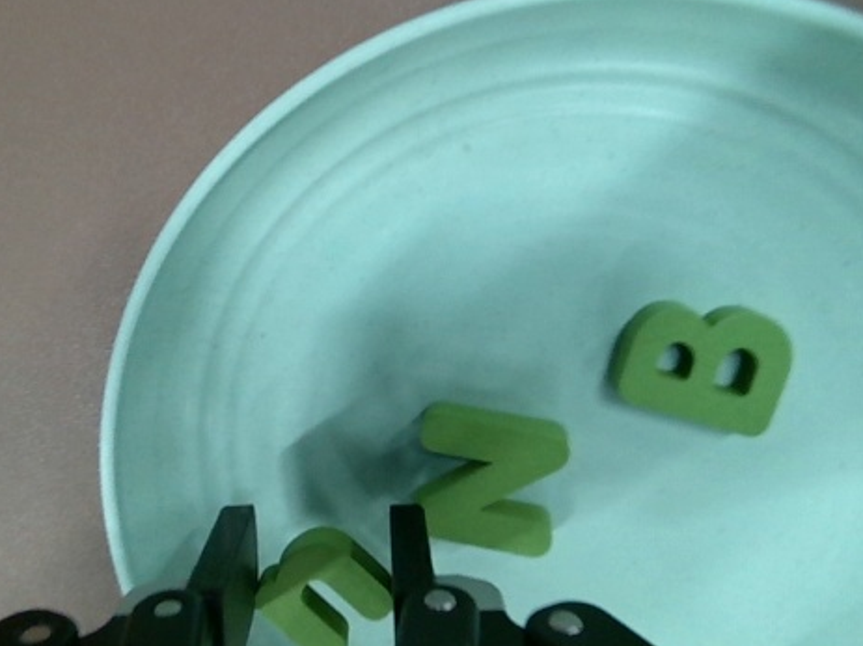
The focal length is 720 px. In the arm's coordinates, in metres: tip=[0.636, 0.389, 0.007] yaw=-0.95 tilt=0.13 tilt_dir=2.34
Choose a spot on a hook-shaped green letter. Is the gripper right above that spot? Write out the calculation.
Hook-shaped green letter: pixel (312, 628)
Spot straight below the gripper: (322, 540)
Offset right in the picture ≈ -0.001 m
Offset up in the picture ≈ -0.015 m
Picture right, in the arm's axes = (cos(yaw), sin(yaw)) = (cos(-0.95), sin(-0.95)) = (0.582, -0.813)
Picture up, in the arm's axes = (-sin(yaw), cos(yaw)) = (0.813, 0.582)
Move = offset right × picture right + offset up × picture up = -0.001 × (0.582, -0.813) + (-0.015) × (0.813, 0.582) = (-0.013, -0.008) m
New position = tip + move = (0.636, 0.389) + (-0.013, -0.008) = (0.623, 0.381) m
Length of the move = √((-0.013)² + (-0.008)²) = 0.015 m
Lined up (within 0.02 m)? 0.015 < 0.02, so yes
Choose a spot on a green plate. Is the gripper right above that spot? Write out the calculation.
Green plate: pixel (142, 369)
Spot straight below the gripper: (322, 540)
Offset right in the picture ≈ -0.039 m
Offset up in the picture ≈ 0.040 m
Picture right, in the arm's axes = (cos(yaw), sin(yaw)) = (cos(-0.95), sin(-0.95)) = (0.582, -0.813)
Picture up, in the arm's axes = (-sin(yaw), cos(yaw)) = (0.813, 0.582)
Move = offset right × picture right + offset up × picture up = -0.039 × (0.582, -0.813) + 0.040 × (0.813, 0.582) = (0.010, 0.055) m
New position = tip + move = (0.636, 0.389) + (0.010, 0.055) = (0.646, 0.444) m
Length of the move = √(0.010² + 0.055²) = 0.056 m
Lined up (within 0.02 m)? 0.056 ≥ 0.02, so no
